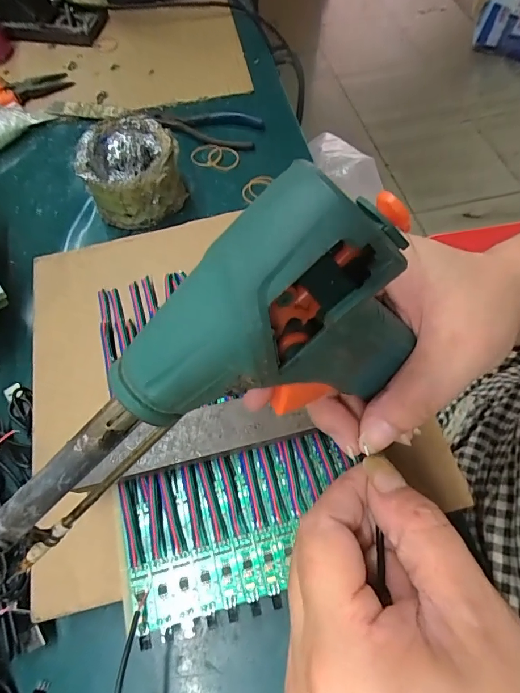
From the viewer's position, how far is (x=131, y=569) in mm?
235

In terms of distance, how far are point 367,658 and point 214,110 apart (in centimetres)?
50.1

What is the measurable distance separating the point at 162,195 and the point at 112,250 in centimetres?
7.7

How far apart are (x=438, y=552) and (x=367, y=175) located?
700 mm

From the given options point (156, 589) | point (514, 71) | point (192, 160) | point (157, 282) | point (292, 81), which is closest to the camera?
point (156, 589)

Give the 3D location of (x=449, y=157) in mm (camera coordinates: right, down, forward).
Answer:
(706, -704, 1549)

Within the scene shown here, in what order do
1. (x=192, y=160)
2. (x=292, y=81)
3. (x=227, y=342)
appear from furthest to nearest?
(x=292, y=81) > (x=192, y=160) > (x=227, y=342)

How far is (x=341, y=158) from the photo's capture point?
2.306ft

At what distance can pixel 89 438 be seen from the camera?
0.136 metres

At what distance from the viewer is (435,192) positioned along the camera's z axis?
1423 millimetres

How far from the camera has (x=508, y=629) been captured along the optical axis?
11.8cm

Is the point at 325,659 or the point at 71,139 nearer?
the point at 325,659

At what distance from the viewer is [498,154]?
1.595 m

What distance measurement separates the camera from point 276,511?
244mm

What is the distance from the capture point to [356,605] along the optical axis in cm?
12.1

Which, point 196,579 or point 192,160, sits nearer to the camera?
point 196,579

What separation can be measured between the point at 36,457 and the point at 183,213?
9.92 inches

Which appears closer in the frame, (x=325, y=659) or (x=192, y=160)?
(x=325, y=659)

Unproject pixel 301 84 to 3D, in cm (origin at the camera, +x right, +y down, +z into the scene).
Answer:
(7.4, -47.2, 75.1)

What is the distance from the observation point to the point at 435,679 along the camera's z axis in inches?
4.28

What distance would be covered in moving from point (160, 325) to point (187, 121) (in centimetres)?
41.8

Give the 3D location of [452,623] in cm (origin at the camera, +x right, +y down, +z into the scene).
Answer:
(5.6, 8.1, 12.1)

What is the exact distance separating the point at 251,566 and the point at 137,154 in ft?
1.098
